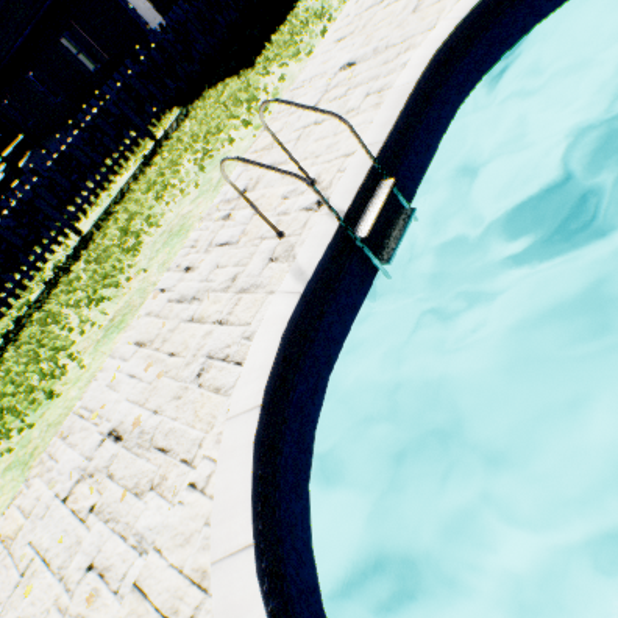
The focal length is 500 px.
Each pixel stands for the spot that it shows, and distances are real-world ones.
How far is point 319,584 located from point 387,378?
205 cm

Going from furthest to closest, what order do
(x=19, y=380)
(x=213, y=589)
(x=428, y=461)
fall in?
(x=19, y=380)
(x=428, y=461)
(x=213, y=589)

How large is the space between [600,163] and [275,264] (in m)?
4.50

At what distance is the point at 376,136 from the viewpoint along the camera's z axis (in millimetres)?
4619

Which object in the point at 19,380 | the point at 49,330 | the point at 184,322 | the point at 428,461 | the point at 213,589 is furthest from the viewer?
the point at 49,330

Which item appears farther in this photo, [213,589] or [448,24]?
[448,24]

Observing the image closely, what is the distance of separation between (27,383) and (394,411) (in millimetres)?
4922

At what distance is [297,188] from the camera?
512 centimetres

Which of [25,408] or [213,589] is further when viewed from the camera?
[25,408]

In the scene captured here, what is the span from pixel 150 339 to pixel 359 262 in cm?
233

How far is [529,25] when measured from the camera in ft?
17.5

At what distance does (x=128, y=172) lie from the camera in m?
10.7

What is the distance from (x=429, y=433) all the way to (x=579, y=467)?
145 cm

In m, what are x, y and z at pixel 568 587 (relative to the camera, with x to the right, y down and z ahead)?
(2.05, 2.20, 3.90)

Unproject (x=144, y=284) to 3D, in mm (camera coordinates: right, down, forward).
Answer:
(-2074, -308, 6358)

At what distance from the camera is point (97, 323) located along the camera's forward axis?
657cm

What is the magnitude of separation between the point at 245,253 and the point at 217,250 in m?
0.59

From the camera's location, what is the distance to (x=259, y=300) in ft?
14.1

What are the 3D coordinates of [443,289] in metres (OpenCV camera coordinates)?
(1.46, -0.21, 5.36)

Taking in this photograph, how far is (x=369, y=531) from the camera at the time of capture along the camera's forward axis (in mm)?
4083

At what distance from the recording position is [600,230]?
5583 millimetres

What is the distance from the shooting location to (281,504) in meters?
3.32

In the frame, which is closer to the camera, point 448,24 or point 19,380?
point 448,24
